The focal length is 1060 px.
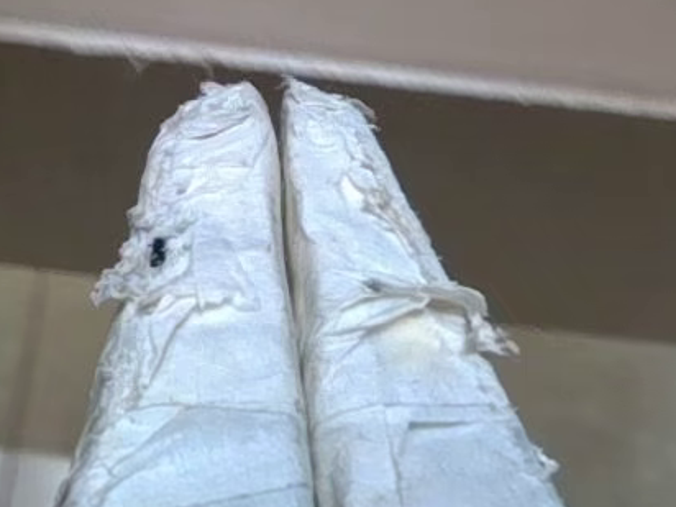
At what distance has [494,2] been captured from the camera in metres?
0.604

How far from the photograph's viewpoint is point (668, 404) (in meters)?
0.814

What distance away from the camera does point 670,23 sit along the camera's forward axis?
0.615 meters

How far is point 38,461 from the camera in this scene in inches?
28.56
